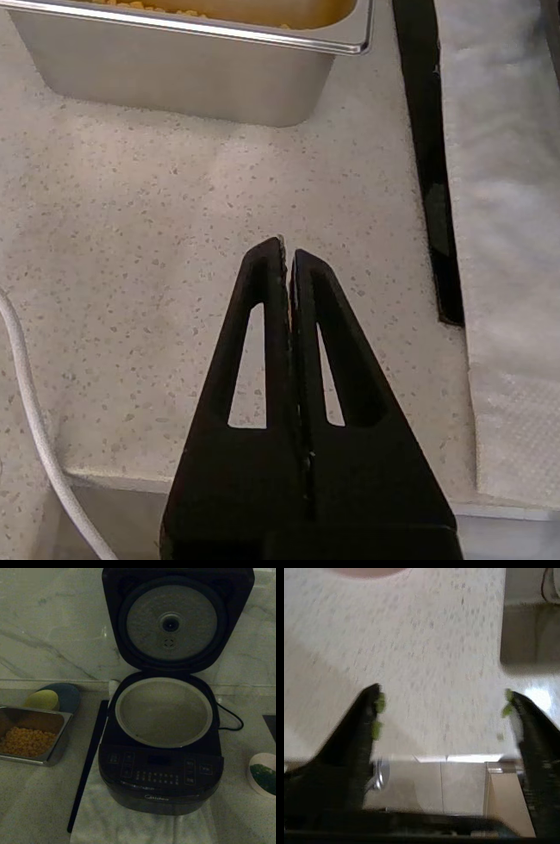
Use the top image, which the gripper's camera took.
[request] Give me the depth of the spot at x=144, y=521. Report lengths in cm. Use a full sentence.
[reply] In this image, the depth of the spot at x=144, y=521 is roughly 26.5 centimetres.
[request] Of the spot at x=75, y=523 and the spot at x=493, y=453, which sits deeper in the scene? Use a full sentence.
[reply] Of the spot at x=75, y=523 and the spot at x=493, y=453, the more remote from the camera is the spot at x=493, y=453.
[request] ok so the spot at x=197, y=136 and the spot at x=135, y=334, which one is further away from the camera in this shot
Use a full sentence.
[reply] Given the spot at x=197, y=136 and the spot at x=135, y=334, the farther one from the lens is the spot at x=197, y=136.
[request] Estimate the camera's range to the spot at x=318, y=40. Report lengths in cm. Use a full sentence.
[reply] Along the camera's viewing axis, the spot at x=318, y=40 is 32.0 centimetres out.
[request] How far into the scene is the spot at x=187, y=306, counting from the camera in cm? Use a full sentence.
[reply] The z-distance from the camera to the spot at x=187, y=306 is 32.3 centimetres.
